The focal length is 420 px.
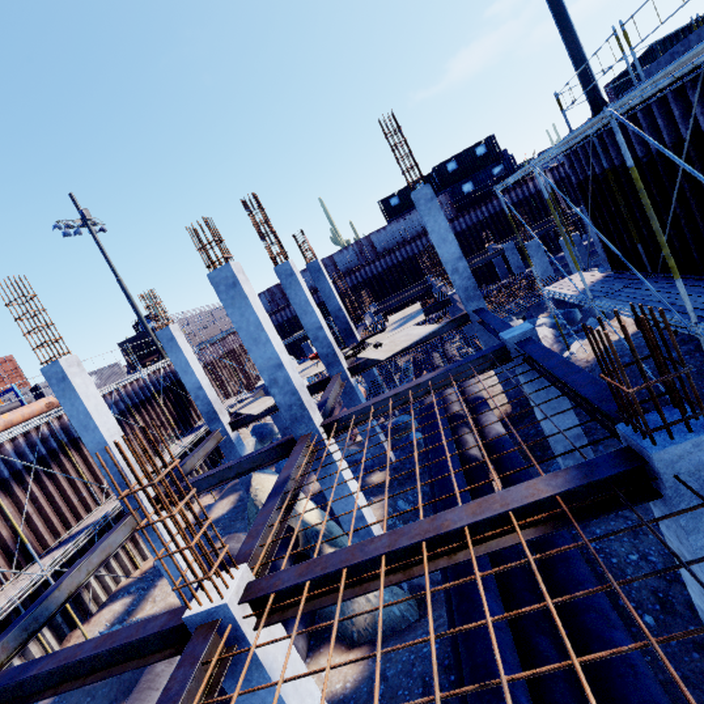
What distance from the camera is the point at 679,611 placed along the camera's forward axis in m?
6.16

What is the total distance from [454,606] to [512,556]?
1708mm

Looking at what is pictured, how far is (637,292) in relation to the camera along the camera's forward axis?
10345 mm

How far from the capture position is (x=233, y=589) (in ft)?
15.6

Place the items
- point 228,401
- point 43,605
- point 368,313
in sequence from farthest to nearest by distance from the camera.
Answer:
1. point 368,313
2. point 228,401
3. point 43,605

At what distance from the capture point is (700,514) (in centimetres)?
379

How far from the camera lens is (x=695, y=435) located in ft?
12.0

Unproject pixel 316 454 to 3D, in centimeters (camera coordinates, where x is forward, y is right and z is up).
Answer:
(908, -79, -221)

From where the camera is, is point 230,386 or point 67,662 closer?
point 67,662

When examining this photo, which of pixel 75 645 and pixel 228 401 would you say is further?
pixel 228 401

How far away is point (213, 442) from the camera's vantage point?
48.3 feet

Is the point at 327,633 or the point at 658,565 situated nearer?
the point at 658,565

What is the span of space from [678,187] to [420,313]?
987 centimetres

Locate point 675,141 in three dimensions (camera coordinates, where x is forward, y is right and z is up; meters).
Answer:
(8.29, 6.26, 4.09)

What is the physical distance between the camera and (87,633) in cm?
1198

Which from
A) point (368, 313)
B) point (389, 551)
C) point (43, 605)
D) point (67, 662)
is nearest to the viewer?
point (389, 551)

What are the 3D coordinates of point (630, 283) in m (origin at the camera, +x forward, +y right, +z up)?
(11.22, 7.23, 1.81)

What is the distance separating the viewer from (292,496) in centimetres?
760

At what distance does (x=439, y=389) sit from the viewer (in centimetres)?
922

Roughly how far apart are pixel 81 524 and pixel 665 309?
18.3 metres

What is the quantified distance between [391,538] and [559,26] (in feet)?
44.1

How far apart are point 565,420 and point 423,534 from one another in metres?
5.77

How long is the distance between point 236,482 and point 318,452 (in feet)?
40.4
